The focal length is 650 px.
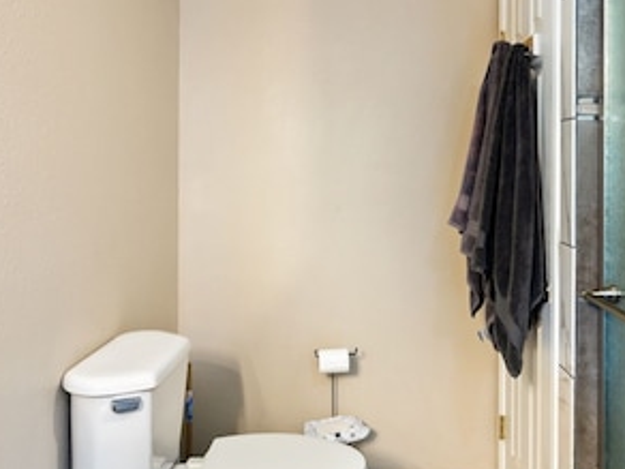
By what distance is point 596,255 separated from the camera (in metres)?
1.60

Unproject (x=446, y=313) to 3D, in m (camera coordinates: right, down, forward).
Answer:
(0.53, 0.30, 2.54)

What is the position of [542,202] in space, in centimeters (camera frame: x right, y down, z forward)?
(67, -9, 183)

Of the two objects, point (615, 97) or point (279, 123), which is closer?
point (615, 97)

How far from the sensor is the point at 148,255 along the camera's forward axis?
2.22 meters

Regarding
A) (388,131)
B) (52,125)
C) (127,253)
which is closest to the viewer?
(52,125)

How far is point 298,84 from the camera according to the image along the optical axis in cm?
247

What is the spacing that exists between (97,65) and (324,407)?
1.53 meters

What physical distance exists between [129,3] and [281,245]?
1.04 metres

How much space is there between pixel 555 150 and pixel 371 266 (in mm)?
986

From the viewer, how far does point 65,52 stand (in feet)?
5.07

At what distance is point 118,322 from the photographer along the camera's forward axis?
196 centimetres

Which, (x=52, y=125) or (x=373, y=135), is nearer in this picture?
(x=52, y=125)

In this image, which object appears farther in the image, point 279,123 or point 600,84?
point 279,123

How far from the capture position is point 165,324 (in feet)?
7.99

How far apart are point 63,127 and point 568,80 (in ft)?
4.07

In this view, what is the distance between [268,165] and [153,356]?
3.23 ft

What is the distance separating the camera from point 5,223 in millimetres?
1327

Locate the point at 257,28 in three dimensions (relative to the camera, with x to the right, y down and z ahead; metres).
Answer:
(-0.20, -0.79, 2.46)

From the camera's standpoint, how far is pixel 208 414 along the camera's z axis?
264 cm

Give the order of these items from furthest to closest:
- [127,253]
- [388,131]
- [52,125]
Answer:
[388,131] → [127,253] → [52,125]

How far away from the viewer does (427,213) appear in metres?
2.50

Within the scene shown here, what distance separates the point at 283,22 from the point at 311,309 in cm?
110
